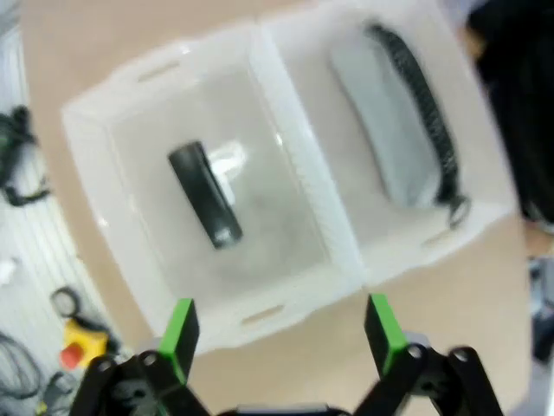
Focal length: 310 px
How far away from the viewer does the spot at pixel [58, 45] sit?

0.308 m

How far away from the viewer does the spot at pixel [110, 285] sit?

0.351 m

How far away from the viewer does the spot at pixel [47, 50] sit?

0.307 m

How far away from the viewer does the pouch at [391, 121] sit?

0.302 m

